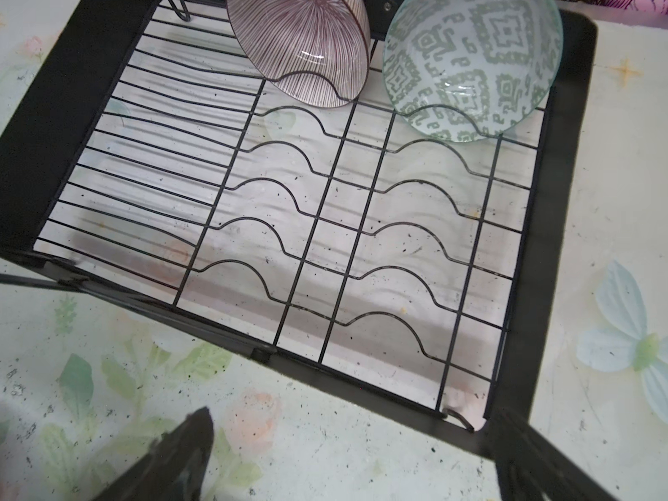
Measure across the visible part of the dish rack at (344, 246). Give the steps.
True span ≈ 41.4 cm
Edge pixels: (42, 68), (560, 245)
Span in pixels = sqrt((560 - 42)^2 + (245 - 68)^2) = 547 px
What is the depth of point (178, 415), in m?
0.24
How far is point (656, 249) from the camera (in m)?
0.23
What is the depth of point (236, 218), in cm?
25.4
